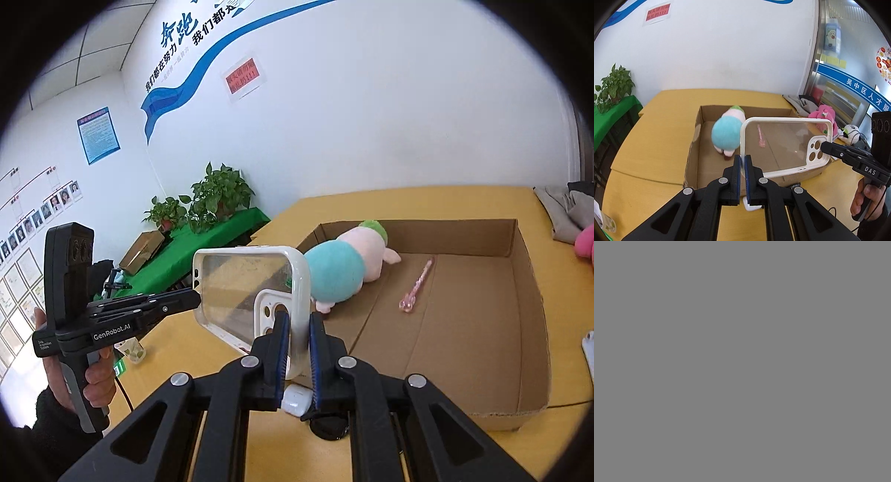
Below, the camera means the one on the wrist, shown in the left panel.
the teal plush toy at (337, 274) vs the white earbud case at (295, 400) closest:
the white earbud case
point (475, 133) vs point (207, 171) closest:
point (475, 133)
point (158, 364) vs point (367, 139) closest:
point (158, 364)
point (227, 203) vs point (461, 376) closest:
point (461, 376)
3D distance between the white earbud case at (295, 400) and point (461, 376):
0.21m
